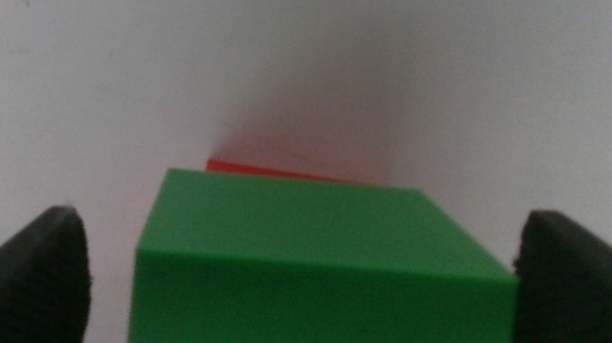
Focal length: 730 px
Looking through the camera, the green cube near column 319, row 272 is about 0.094 metres away.
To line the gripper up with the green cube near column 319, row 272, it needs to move 0.002 metres right.
